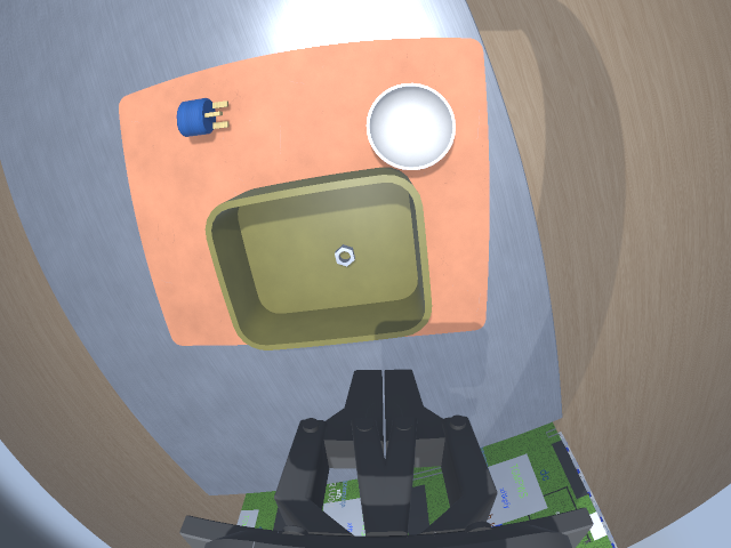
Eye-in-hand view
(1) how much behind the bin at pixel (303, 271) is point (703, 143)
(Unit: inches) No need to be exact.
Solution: 22
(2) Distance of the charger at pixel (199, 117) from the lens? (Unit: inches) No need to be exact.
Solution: 12
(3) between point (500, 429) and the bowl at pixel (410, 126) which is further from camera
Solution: point (500, 429)
